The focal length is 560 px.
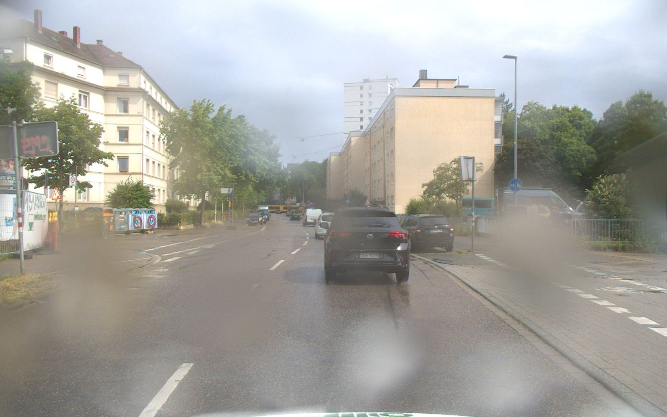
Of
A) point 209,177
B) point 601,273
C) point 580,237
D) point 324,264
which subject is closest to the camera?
point 324,264

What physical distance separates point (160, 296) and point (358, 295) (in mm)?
3646

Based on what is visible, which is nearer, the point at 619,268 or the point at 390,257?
the point at 390,257

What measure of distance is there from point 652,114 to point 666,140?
5.89m

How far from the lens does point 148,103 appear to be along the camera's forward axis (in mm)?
63584

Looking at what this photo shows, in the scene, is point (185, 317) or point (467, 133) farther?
point (467, 133)

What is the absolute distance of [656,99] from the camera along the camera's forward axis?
70057 mm

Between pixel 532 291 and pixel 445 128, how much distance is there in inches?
2403

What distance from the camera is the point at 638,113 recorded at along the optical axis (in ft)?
229

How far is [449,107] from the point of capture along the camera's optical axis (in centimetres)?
6926

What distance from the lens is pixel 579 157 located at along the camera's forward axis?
67.8 meters

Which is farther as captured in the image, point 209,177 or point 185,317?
point 209,177

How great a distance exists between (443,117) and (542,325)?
64.2 m

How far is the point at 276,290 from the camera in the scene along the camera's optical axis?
34.2 ft

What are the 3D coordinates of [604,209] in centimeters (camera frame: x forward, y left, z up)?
(2145, -1015, -15)

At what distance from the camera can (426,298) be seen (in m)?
9.38

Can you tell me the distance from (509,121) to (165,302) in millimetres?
71839

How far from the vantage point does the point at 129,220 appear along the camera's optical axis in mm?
36232

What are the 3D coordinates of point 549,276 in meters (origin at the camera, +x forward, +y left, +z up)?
(12.56, -4.71, -1.53)

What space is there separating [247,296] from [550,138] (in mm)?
69139

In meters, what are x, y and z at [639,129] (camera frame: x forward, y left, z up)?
(66.54, -35.60, 8.56)

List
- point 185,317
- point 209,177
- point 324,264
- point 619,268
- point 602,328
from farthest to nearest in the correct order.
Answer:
point 209,177 → point 619,268 → point 324,264 → point 185,317 → point 602,328

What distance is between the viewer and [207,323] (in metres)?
7.44
